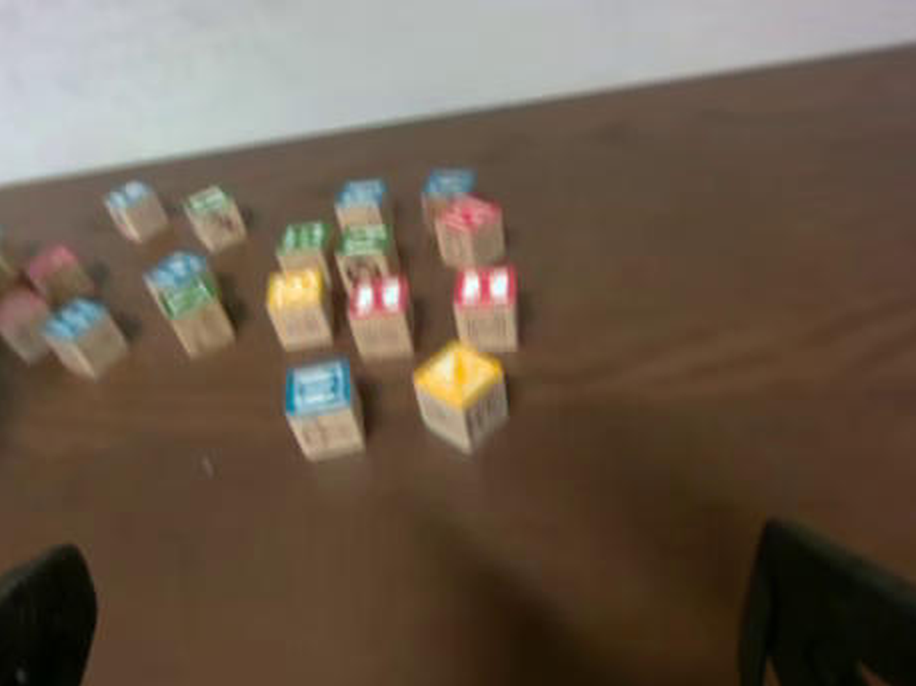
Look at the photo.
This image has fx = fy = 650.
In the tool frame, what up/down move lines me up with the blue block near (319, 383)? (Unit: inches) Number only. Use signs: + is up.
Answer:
-2.6
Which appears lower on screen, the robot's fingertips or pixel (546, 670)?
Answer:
Pixel (546, 670).
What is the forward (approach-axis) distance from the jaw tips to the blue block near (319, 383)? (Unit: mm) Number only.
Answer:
198
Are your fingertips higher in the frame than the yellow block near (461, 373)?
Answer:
No.
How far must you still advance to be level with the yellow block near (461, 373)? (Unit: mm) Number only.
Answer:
190
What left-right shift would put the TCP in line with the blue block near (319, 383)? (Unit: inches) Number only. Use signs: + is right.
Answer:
-1.7
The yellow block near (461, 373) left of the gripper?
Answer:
No.
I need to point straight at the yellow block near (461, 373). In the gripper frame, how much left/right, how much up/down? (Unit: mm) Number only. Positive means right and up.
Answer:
[22, -56]
